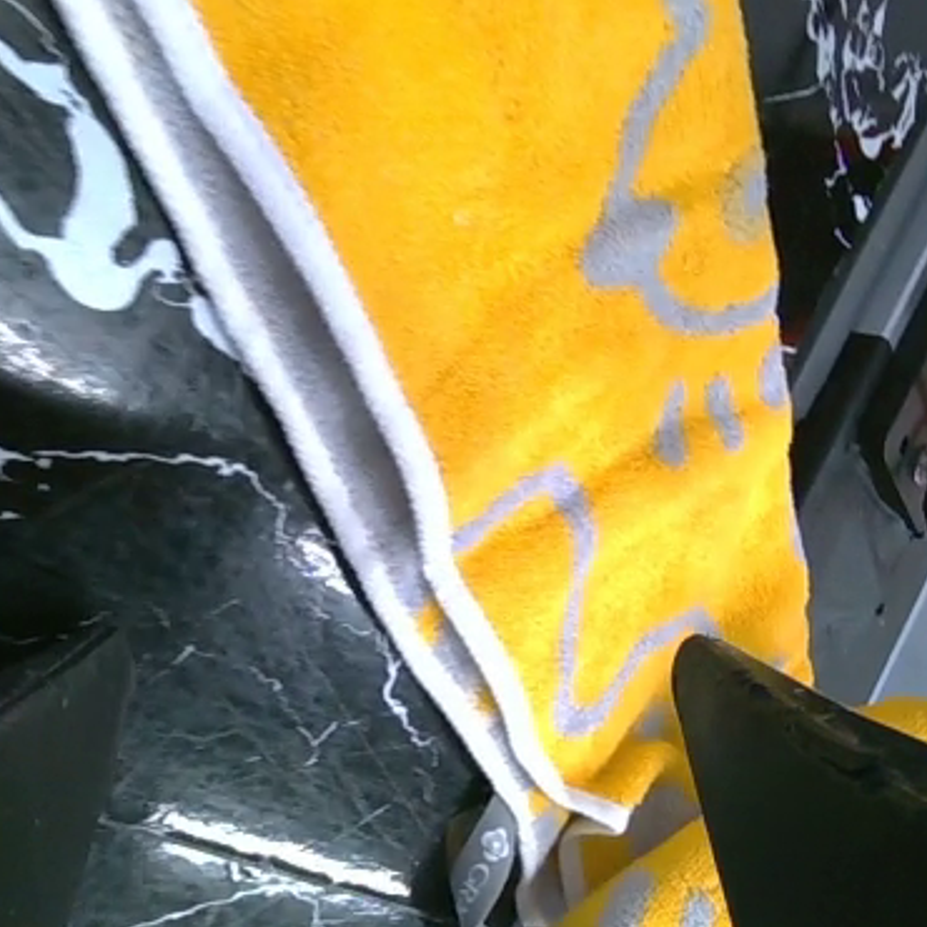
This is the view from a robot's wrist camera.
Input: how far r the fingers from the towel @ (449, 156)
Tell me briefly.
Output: From the fingertips, the distance to the towel @ (449, 156) comes to 8.1 centimetres.
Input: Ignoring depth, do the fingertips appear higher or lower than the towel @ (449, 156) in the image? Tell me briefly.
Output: The fingertips are lower in the image.
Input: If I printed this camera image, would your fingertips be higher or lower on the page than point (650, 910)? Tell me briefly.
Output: In the camera image, the fingertips appear higher than point (650, 910).
